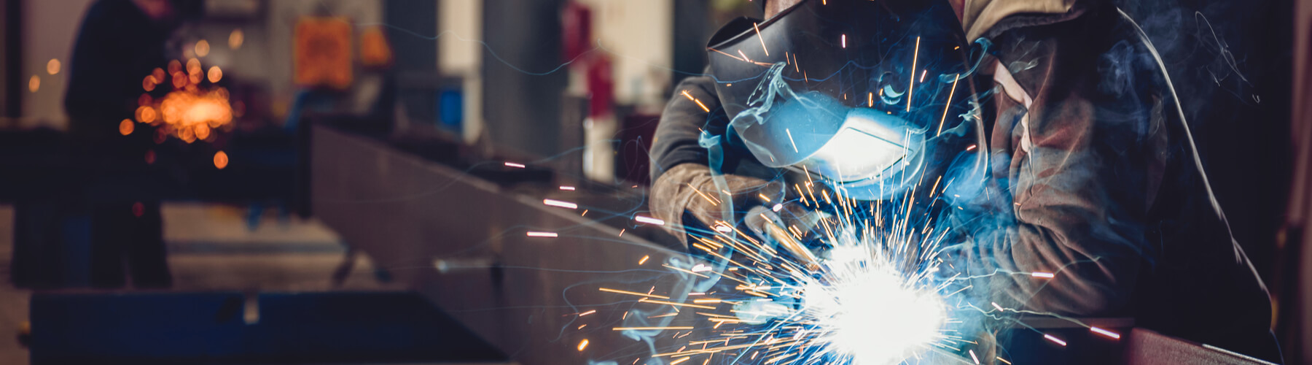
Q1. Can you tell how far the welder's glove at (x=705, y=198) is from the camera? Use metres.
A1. about 1.413 m

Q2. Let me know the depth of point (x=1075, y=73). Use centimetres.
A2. about 119.0 cm

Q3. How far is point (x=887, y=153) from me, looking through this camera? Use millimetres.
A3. about 1262 mm

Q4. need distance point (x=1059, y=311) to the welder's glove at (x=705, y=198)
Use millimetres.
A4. about 458 mm

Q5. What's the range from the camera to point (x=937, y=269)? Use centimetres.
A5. about 134.7 cm

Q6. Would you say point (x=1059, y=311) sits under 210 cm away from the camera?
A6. yes

